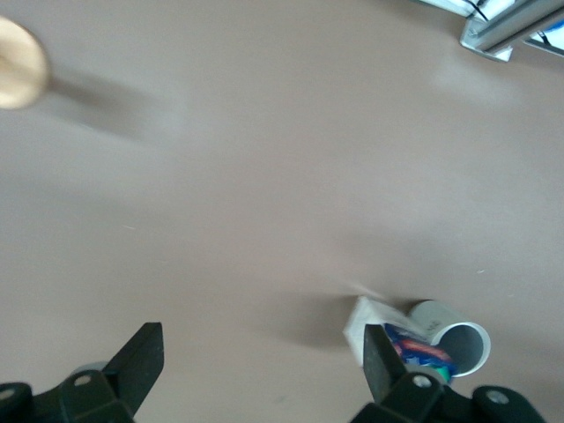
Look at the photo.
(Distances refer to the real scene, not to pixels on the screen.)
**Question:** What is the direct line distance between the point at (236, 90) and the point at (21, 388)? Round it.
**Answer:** 48 centimeters

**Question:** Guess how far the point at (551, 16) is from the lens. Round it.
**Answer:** 37 centimeters

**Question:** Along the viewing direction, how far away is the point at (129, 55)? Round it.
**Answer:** 51 centimeters

